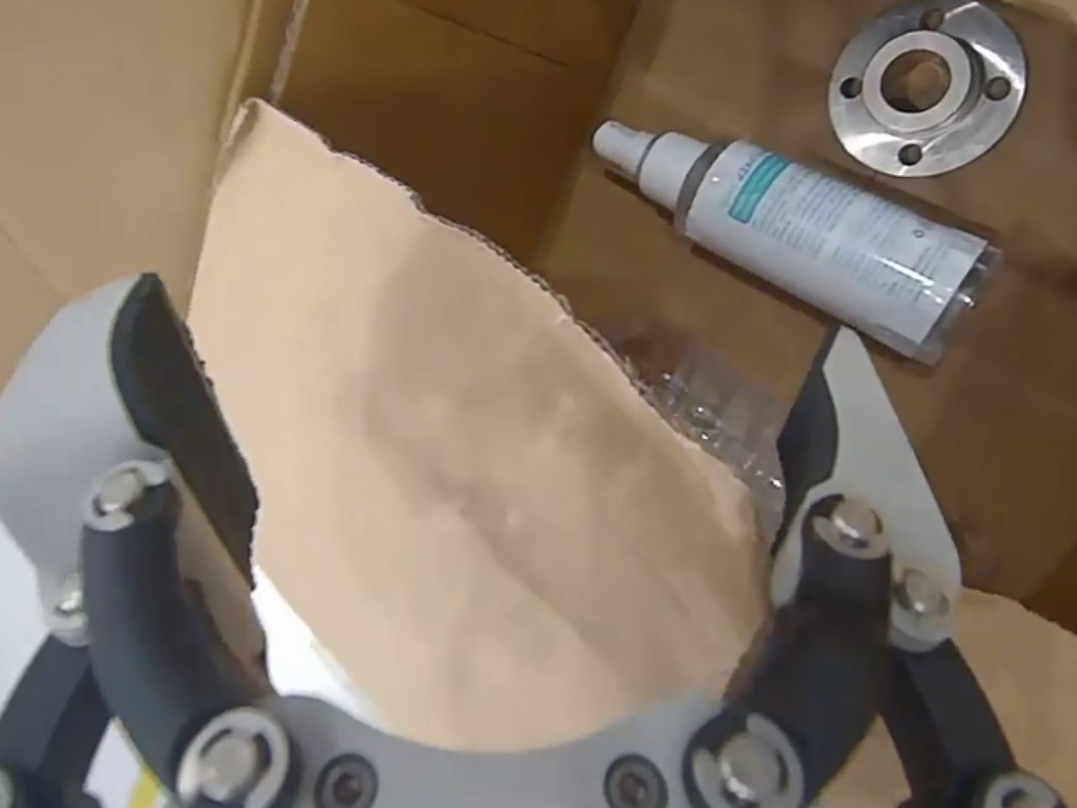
To move the metal flange toward the middle of the image, do I slide it right or left?
A: right B: left

B

Which way does the spray bottle @ 809,234 travel if it's shoved inward, toward the photo's middle, right or left?
A: right B: left

B

